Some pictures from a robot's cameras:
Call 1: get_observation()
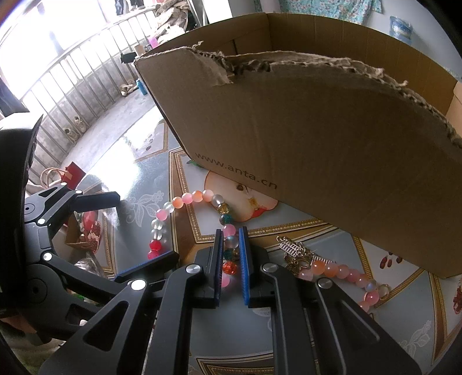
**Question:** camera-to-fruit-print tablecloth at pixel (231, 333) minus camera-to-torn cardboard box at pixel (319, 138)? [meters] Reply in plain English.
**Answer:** The fruit-print tablecloth at pixel (231, 333) sits 0.028m further back.

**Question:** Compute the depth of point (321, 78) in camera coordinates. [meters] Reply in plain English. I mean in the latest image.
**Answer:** Estimated at 0.042m.

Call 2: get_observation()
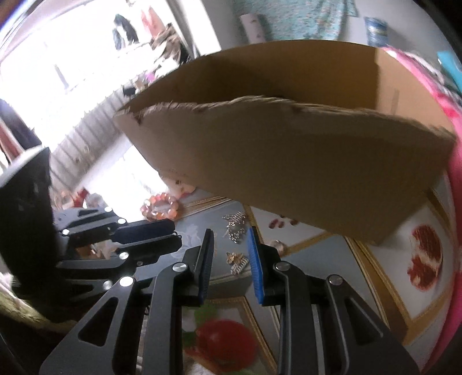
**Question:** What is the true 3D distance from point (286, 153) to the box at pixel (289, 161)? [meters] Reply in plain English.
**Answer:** Roughly 0.006m in a straight line.

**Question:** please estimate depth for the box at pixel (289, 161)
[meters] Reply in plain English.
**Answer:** Looks like 0.091m.

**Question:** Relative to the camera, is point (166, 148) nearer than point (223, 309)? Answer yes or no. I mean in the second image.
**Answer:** no

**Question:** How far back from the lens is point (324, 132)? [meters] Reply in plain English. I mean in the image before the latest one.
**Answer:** It's roughly 0.060m from the lens.

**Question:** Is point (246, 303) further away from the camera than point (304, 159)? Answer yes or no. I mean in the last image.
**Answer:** yes

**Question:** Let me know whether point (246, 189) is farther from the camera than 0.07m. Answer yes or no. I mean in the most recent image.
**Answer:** yes

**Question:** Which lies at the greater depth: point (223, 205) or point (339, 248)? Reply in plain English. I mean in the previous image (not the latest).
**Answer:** It would be point (223, 205).

